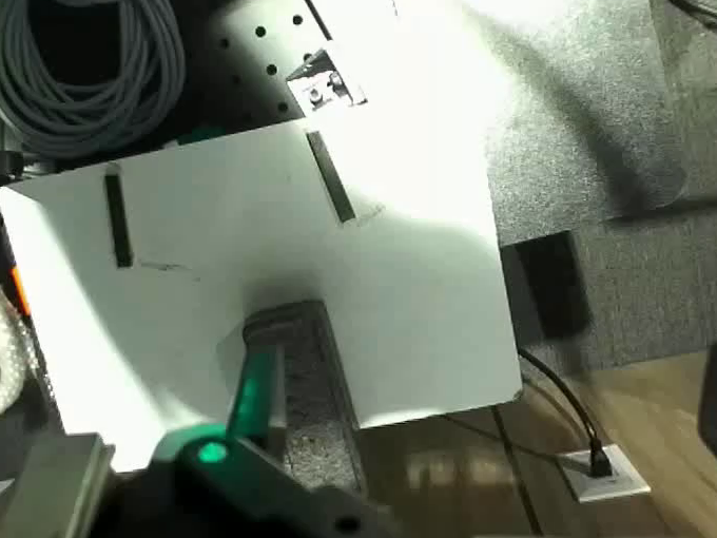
<question>Work out whether point column 638, row 288 or the white plate at pixel column 413, row 314 is the more distant one.</question>
<answer>point column 638, row 288</answer>
<question>What's the z-distance of the white outlet at pixel column 604, row 486 from the camera? Don't use digits.</question>
<answer>thirty-six inches</answer>
<question>Next, the distance between the white plate at pixel column 413, row 314 and the white outlet at pixel column 604, row 486. Don't use digits.</question>
<answer>twenty-two inches</answer>
<question>From point column 433, row 64, how far is point column 138, row 247? Don't use digits.</question>
<answer>nine inches</answer>
<question>what depth is point column 138, row 247 at
Don't use digits.</question>
<answer>nineteen inches</answer>
<question>What's the length of the vector from point column 638, row 288 to point column 366, row 170? Don't use digits.</question>
<answer>forty-one inches</answer>
<question>Work out how far point column 297, row 63 is from point column 347, row 232. Don't use digits.</question>
<answer>five inches</answer>
